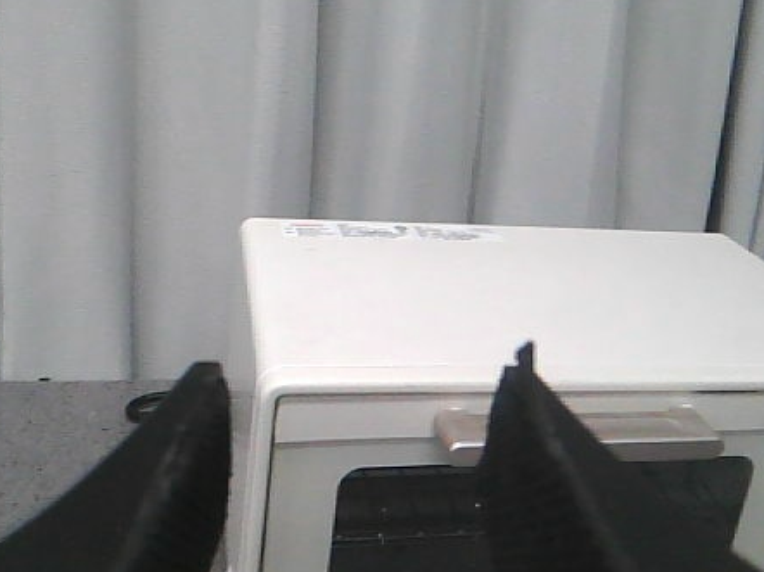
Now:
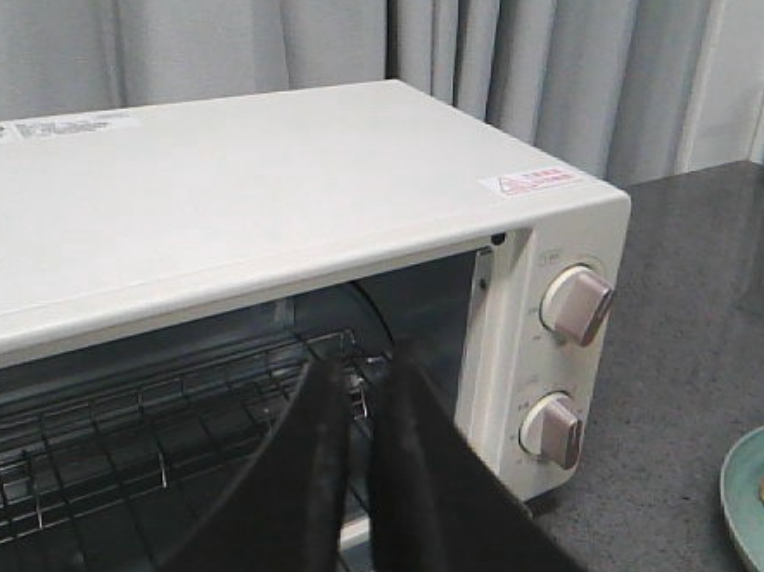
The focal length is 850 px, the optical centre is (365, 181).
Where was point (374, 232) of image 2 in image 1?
[694, 364]
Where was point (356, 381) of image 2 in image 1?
on the gripper
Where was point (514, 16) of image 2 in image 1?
out of view
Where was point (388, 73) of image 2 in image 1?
[708, 221]
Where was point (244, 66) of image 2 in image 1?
[579, 199]
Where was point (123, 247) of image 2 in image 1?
[498, 335]
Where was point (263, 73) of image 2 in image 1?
[594, 207]
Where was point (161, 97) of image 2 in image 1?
[504, 214]
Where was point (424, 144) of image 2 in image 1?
[744, 298]
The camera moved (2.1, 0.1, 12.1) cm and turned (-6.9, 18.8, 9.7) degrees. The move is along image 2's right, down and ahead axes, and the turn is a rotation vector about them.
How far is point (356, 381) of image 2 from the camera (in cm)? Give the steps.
In image 1: it moves with the camera, so can't triangulate
Estimated depth ≈ 10.3 cm
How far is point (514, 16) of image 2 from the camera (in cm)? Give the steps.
In image 1: out of view, so can't triangulate
Estimated depth ≈ 81.2 cm
